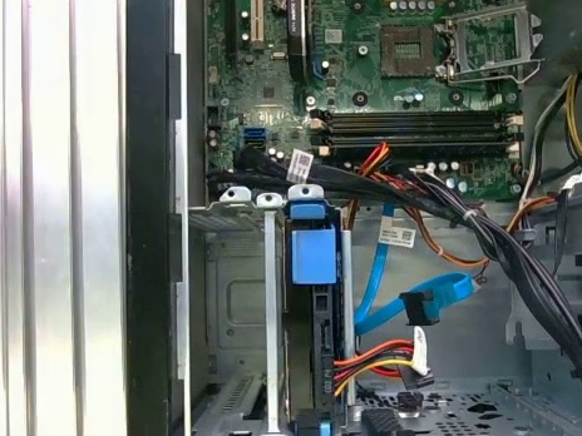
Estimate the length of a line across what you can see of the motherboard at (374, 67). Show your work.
Physical size ~ 24.2 cm
Edges: (207, 67), (526, 67)
Apparent size = 526 - 207 = 319 px
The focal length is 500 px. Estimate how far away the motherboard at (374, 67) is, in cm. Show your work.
Distance from the camera = focal length * physical size / apparent size = 500 * 24.2 / 319 = 37.9 cm
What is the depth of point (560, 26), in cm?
33.9
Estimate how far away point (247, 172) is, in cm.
34.0
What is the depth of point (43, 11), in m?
0.409
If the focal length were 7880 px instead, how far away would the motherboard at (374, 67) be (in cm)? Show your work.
Distance from the camera = focal length * physical size / apparent size = 7880 * 24.2 / 319 = 597.8 cm
